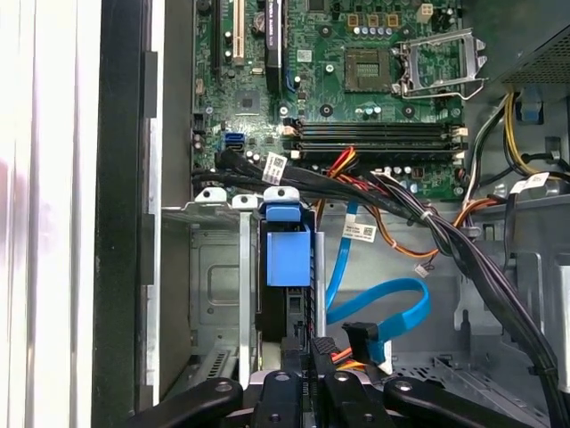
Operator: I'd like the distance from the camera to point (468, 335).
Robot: 324 mm
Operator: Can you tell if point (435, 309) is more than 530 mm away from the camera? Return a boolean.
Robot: false
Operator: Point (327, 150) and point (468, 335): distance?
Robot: 214 mm
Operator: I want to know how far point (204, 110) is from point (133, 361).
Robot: 230 mm
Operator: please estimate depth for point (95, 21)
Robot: 339 mm
